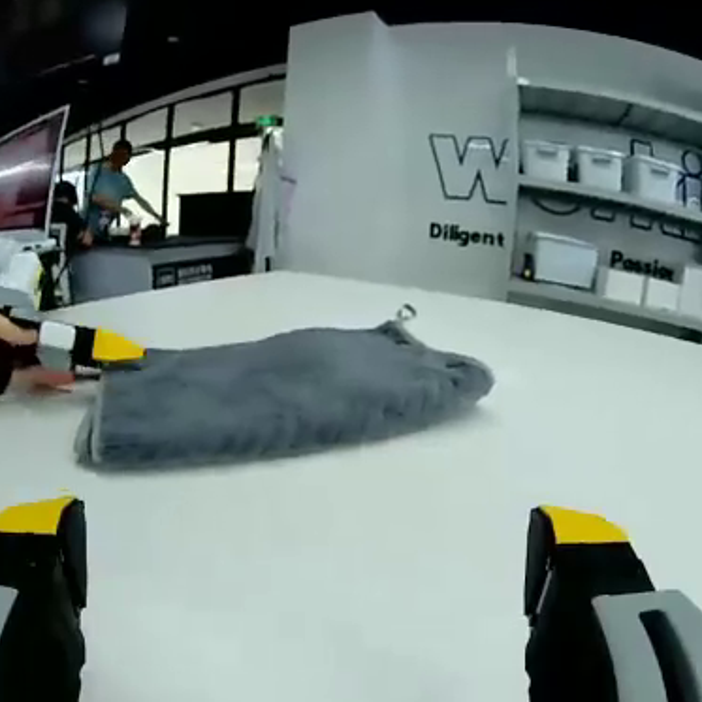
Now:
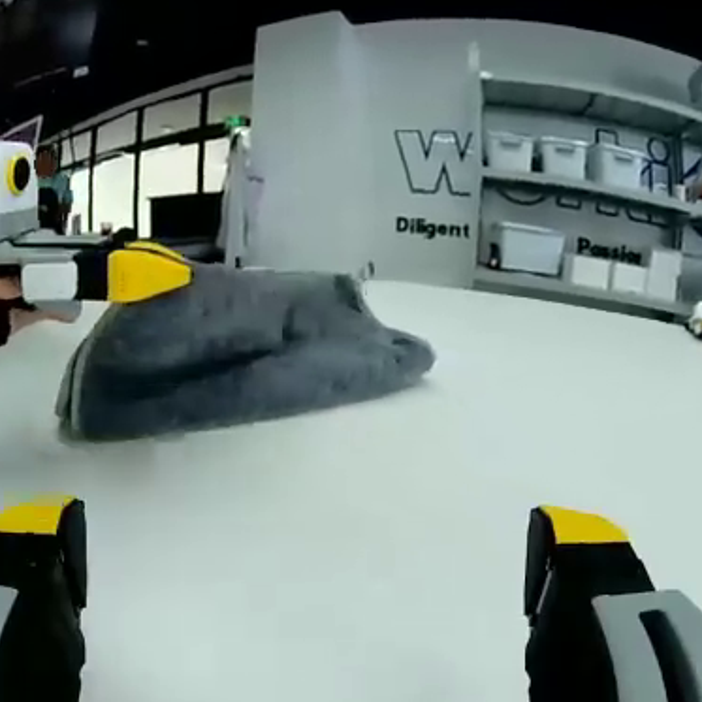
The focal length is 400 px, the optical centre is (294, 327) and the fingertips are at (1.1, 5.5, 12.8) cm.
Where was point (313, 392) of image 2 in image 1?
[363, 417]
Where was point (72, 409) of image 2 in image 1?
[93, 437]
